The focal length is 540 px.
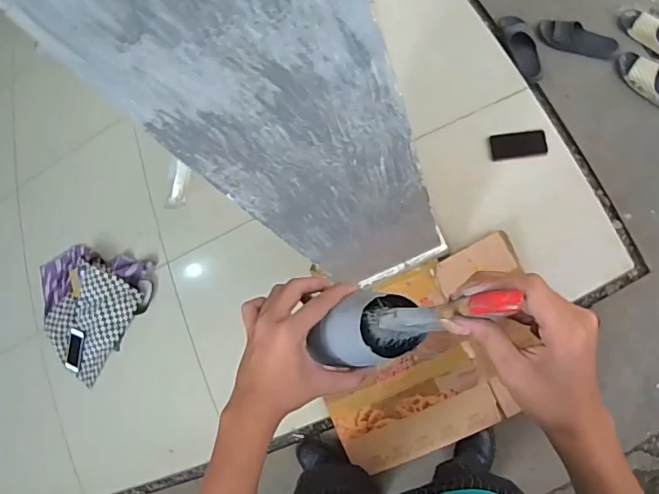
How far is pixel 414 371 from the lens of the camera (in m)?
1.285

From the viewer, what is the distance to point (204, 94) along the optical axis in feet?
1.628

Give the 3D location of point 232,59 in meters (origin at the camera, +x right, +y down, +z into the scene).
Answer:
(-0.091, -0.171, 0.469)

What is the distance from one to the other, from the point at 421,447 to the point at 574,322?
1.056 meters

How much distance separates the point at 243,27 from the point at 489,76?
113.8 centimetres

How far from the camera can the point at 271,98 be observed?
53.8 cm

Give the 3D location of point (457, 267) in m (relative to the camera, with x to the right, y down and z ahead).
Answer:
(0.304, 0.051, 1.259)

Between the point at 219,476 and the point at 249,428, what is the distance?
0.161ft

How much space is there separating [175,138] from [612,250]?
3.805 feet

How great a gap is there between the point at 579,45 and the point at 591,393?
4.618 ft

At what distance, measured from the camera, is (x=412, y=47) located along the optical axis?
1.487m

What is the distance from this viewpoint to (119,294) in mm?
1545

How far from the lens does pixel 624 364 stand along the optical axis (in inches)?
48.78

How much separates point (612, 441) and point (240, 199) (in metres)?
0.540

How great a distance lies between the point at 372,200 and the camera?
877mm

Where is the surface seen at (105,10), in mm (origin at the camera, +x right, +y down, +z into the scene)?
(-175, -178, 357)

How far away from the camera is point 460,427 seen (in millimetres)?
1227

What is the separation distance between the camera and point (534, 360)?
0.318 m
